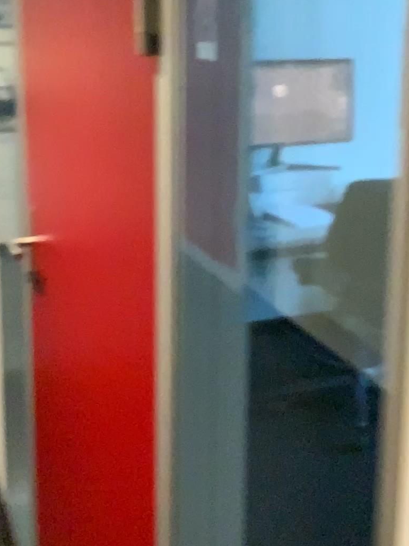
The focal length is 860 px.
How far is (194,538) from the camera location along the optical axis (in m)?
1.12

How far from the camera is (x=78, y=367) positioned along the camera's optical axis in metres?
1.69

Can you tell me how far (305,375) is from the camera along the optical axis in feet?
3.52

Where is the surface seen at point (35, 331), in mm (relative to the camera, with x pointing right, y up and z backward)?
(-400, -137, -2095)

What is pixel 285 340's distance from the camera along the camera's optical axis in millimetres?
1057

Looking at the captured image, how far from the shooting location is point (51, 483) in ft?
6.96

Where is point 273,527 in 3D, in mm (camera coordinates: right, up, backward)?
(89, -320, -1124)

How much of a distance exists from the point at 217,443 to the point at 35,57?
1.02 metres

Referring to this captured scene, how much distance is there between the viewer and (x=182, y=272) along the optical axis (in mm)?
1009

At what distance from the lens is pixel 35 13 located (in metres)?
1.69

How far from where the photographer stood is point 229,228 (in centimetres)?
98

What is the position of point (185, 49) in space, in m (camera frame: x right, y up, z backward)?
(-0.02, 0.25, -0.94)

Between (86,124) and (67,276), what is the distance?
402 mm

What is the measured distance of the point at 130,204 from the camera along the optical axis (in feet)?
3.87
